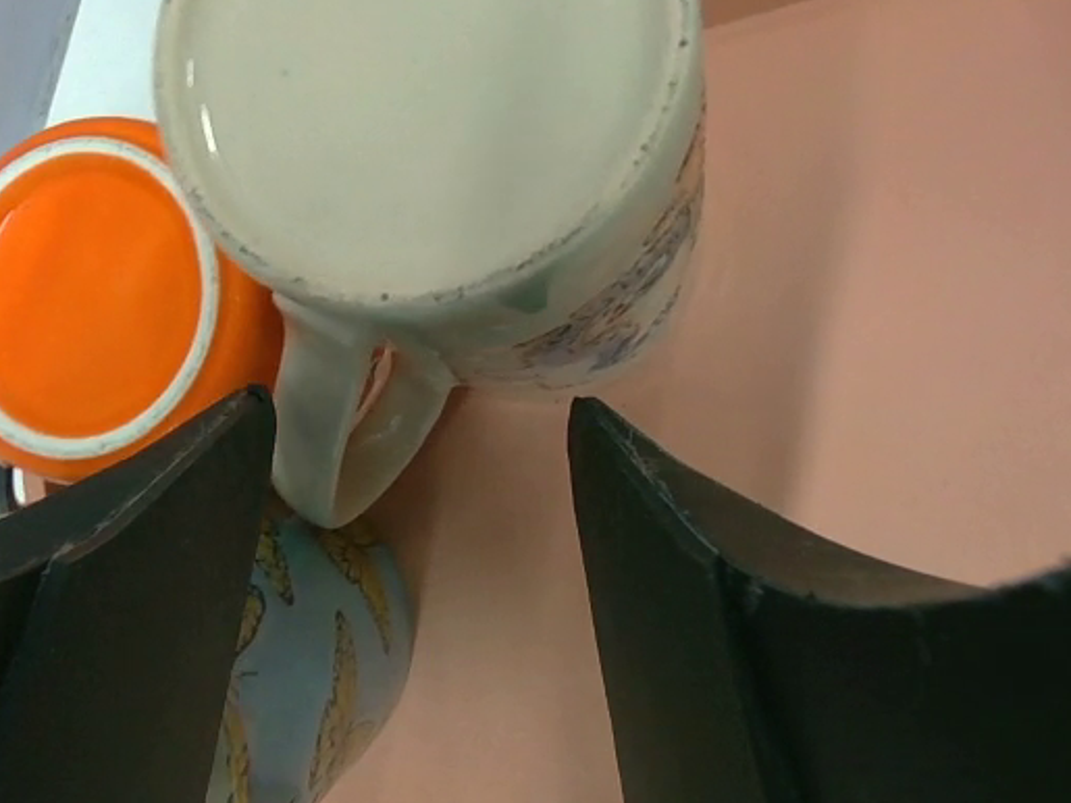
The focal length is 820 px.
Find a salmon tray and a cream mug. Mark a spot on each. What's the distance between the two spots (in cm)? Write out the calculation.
Salmon tray: pixel (905, 290), depth ≈ 21.6 cm
Cream mug: pixel (429, 61), depth ≈ 10.2 cm
Offset in the image plane ≈ 12.7 cm
Depth offset = 21.6 − 10.2 = 11.4 cm
Distance = √(offset in the image plane² + depth offset²) = √(12.7² + 11.4²) = 17.1 cm
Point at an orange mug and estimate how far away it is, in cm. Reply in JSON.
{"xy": [84, 300], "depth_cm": 17.2}
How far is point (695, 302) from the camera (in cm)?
22.8
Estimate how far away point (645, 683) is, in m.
0.091
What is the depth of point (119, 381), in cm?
16.7
